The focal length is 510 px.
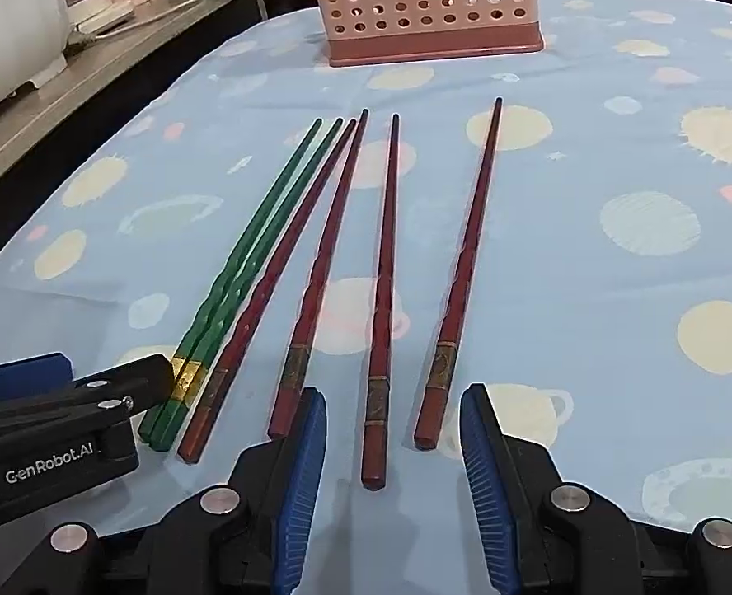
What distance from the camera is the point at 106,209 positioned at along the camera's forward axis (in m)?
0.328

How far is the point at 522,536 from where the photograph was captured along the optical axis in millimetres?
72

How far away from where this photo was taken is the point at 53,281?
28.3 cm

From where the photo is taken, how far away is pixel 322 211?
0.266 metres

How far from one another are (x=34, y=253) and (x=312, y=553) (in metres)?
0.301

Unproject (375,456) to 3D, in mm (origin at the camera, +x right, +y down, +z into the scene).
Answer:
(3, 51, 159)

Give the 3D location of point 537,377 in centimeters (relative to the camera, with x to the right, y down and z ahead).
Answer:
(6.0, 2.8, 17.1)

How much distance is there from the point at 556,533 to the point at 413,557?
77 mm

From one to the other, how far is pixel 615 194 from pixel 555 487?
18.8 centimetres

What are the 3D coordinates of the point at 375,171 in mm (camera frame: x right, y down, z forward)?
(5, -70, 280)

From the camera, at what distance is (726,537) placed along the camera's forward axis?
0.197ft

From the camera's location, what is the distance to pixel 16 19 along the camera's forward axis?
1.192 ft

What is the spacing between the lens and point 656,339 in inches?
6.60

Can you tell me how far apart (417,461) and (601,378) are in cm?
7.0

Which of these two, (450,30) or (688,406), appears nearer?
(688,406)

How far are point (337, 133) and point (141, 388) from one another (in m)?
0.215

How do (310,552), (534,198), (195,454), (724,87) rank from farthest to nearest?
(724,87) > (534,198) > (195,454) > (310,552)

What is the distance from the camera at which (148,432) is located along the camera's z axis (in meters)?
0.186

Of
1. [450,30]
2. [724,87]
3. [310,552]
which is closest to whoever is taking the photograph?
[310,552]

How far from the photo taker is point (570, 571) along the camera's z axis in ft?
0.212

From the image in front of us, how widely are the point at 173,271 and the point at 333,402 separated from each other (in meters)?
0.129

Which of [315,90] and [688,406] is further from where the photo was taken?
[315,90]

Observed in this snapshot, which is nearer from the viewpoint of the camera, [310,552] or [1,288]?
[310,552]
